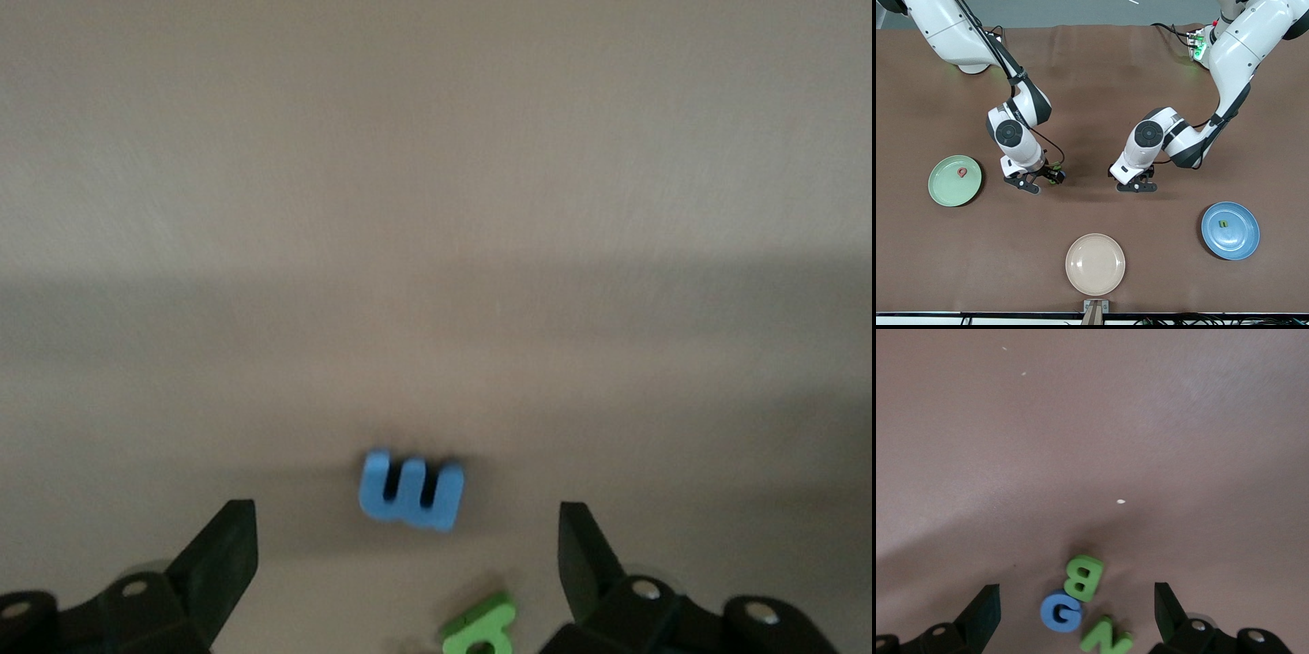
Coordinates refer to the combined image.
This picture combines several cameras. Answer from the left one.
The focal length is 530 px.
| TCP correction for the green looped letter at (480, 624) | right: 2.5cm, down: 5.1cm |
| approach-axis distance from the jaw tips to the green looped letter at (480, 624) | 3.1cm |
